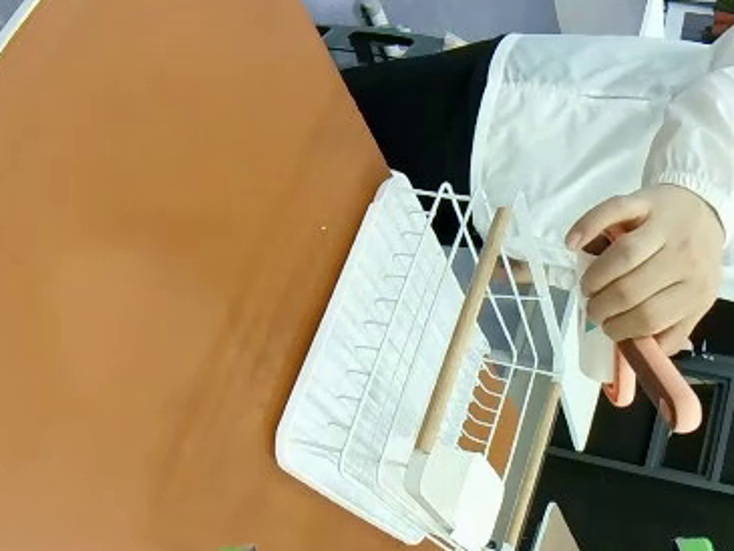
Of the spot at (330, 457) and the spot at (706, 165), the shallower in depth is the spot at (706, 165).
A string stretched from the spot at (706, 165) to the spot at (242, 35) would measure 0.355 m.
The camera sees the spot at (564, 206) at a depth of 0.814 m.
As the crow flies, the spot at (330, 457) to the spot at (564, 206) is 0.386 m.
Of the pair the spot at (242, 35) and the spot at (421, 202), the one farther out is the spot at (421, 202).
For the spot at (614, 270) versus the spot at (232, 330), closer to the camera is the spot at (614, 270).
